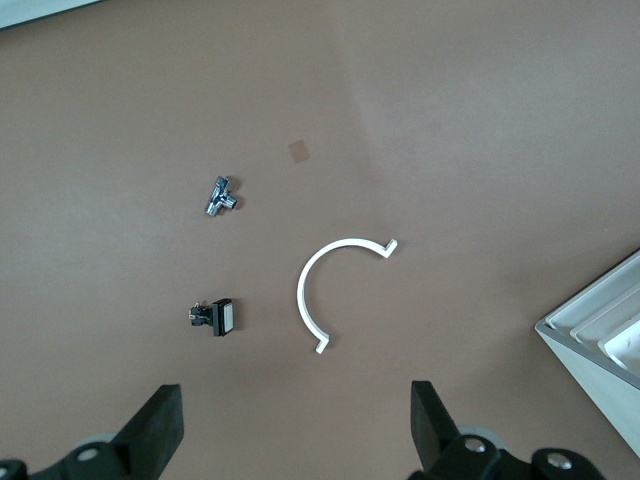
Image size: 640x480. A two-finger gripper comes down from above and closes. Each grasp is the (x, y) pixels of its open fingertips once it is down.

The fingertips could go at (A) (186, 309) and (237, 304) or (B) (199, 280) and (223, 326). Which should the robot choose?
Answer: A

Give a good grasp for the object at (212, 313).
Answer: [[203, 293], [227, 346]]

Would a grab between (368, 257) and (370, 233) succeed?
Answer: Yes

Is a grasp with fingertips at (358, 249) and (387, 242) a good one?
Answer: No

